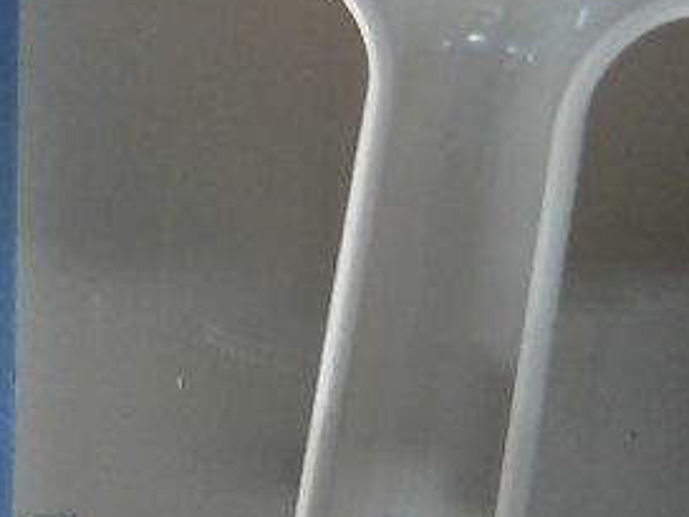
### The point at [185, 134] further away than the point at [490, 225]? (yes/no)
Yes.

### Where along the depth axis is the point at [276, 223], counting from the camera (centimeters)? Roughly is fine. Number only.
24

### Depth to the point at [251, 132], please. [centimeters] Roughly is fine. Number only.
24

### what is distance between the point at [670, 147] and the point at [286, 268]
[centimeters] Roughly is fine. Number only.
8

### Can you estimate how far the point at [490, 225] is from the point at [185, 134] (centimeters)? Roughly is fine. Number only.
8

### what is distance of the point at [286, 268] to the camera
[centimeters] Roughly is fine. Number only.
24

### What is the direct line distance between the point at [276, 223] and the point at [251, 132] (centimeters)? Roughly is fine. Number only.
2

